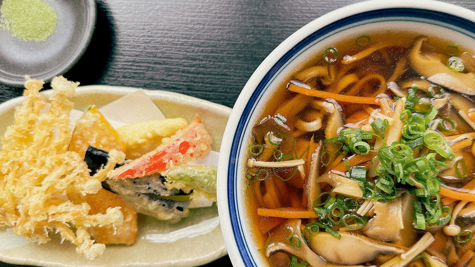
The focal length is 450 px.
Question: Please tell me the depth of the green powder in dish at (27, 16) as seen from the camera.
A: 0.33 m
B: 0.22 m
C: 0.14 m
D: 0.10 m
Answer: A

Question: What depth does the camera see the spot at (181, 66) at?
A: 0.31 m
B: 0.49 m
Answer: A

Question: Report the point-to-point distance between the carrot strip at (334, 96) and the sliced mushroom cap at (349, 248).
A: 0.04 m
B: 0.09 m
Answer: B

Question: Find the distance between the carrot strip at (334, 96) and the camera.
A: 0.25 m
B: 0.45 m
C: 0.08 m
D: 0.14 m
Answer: A

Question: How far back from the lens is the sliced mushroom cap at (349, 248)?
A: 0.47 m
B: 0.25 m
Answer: B

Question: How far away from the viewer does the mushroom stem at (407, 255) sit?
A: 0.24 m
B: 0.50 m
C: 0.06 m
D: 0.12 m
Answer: A

